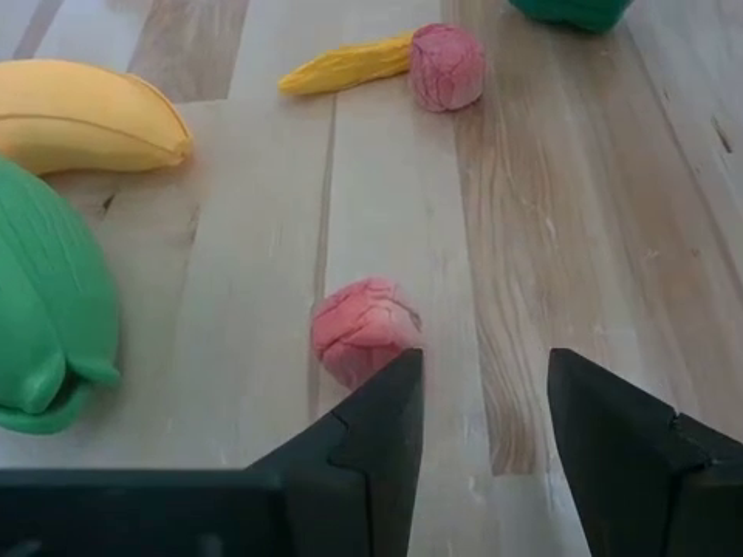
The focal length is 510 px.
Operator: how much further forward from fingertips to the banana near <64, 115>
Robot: approximately 2.7 in
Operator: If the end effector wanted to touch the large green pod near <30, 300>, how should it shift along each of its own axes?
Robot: left 4.1 in, up 0.5 in, forward 0.3 in
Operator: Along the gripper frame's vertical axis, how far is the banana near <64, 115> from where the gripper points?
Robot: up 2.0 in
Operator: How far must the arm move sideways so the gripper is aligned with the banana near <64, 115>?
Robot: left 5.0 in
